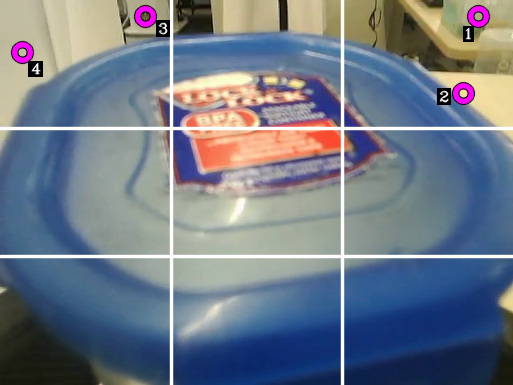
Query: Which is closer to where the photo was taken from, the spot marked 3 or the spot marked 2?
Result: Between the spot marked 3 and the spot marked 2, the lens is nearest to the spot marked 2.
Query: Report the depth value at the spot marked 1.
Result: The camera's distance to the spot marked 1 comes out to 0.92 m.
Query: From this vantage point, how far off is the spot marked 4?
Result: The spot marked 4 has a depth from the camera of 0.51 m.
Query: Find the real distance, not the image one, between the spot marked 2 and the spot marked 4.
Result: The distance of the spot marked 2 from the spot marked 4 is about 0.62 m.
